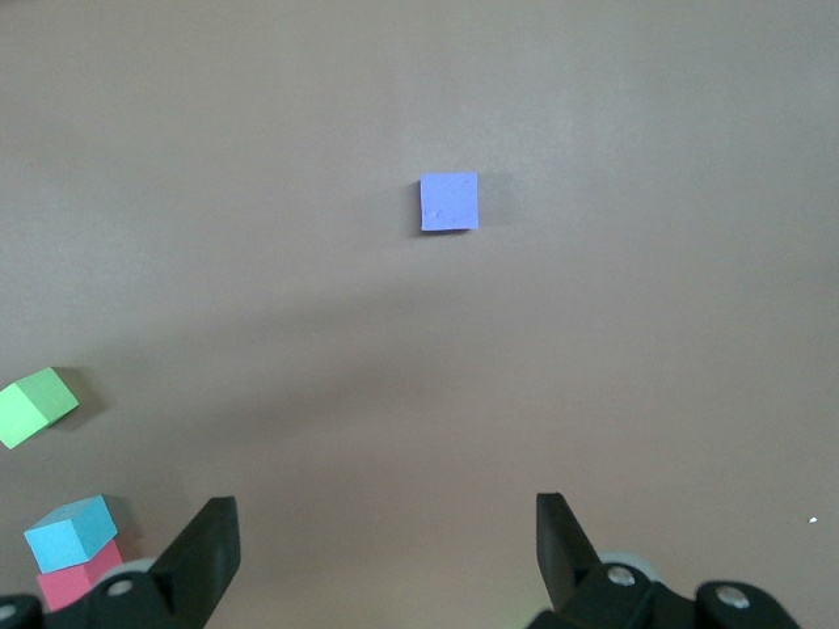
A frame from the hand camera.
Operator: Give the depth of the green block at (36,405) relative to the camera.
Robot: Close to 57.8 cm.
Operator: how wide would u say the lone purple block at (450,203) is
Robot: It's about 6.1 cm across.
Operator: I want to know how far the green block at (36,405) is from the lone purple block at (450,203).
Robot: About 52.5 cm, straight-line.
